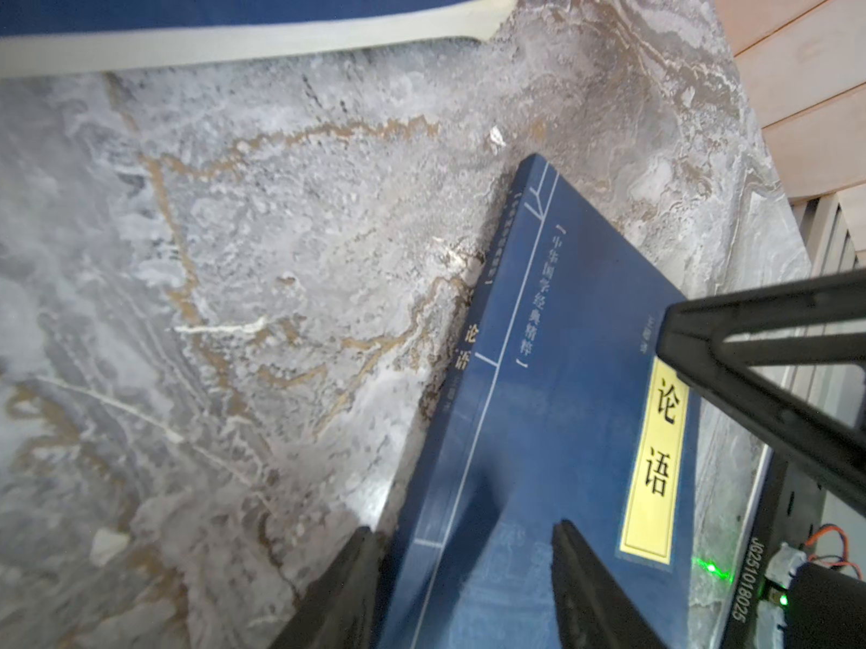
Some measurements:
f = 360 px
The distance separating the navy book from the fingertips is 5 cm.
